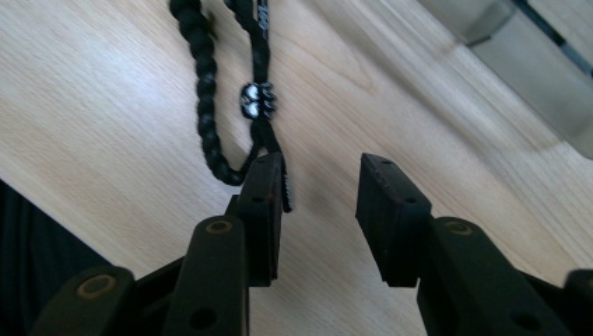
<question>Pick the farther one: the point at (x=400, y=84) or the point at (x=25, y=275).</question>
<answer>point at (x=25, y=275)</answer>
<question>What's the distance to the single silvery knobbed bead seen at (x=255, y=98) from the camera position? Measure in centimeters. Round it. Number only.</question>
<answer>12</answer>
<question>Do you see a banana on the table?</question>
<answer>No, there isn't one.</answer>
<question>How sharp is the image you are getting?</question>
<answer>A little soft and grainy.</answer>
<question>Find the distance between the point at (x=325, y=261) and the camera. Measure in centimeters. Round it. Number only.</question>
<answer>13</answer>
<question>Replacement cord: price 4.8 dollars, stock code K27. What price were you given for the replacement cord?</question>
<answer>4.8 dollars</answer>
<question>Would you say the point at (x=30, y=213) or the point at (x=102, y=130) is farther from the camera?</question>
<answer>point at (x=30, y=213)</answer>
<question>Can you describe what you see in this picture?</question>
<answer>My dark gripper fingers are over a pale wood-grain surface, near a black braided cord with a silvery bead, with part of a greyish plastic-looking object at the upper right.</answer>
